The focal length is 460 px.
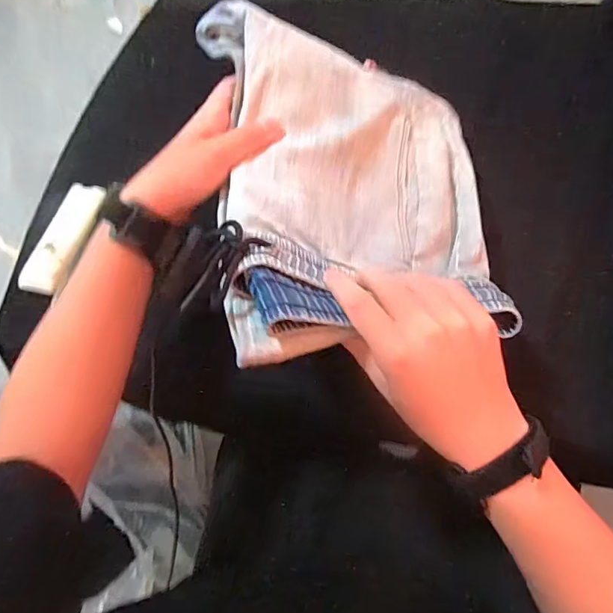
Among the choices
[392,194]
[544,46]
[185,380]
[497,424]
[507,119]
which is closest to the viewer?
[497,424]

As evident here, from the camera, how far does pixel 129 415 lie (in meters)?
0.799

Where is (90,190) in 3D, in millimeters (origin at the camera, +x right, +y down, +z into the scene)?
(-253, -137, 550)

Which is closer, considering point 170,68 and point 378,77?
point 378,77

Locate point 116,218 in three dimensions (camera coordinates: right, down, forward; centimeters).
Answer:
(-14.6, -6.8, 35.8)

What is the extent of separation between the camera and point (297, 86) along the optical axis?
15.63 inches

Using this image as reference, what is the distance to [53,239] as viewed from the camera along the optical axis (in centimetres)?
51.3

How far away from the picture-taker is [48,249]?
513mm

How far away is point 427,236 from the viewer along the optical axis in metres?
0.412

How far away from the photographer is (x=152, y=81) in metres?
0.664

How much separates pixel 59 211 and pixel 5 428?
273 mm

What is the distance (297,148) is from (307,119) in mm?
34

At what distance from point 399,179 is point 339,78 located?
0.360 feet

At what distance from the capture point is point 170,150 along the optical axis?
370mm

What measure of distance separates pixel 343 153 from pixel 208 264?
0.154 meters

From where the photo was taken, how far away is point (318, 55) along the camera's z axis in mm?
417

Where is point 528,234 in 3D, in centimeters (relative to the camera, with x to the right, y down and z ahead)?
(32.8, -10.6, 65.8)

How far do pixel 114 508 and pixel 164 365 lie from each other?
257 mm

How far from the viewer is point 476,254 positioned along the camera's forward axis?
0.417 m

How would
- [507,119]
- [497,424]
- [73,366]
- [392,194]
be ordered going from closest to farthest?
[497,424] → [73,366] → [392,194] → [507,119]

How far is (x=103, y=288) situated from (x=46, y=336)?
2.16 inches

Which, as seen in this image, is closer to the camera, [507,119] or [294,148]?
[294,148]

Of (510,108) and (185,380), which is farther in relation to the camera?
(510,108)
